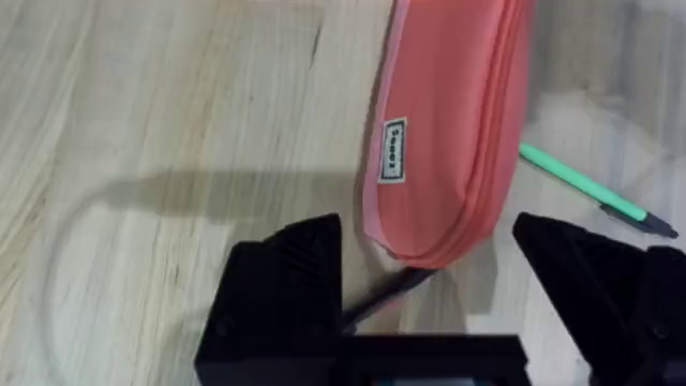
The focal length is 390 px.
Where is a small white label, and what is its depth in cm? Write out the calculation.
Pixel: (391, 176)
Edge pixels: (391, 183), (394, 121)
Span in pixels = √((394 − 391)² + (183 − 121)²) = 62 px
Real span ≈ 3.7 cm
Depth = focal length × real span / span in pixels = 390 × 3.7 / 62 = 23.3 cm
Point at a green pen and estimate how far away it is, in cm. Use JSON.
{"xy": [617, 207], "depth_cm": 29.0}
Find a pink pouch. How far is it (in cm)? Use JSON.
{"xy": [451, 101], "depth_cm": 19.5}
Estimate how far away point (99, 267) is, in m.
0.233
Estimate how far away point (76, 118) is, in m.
0.236
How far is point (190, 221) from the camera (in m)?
0.244
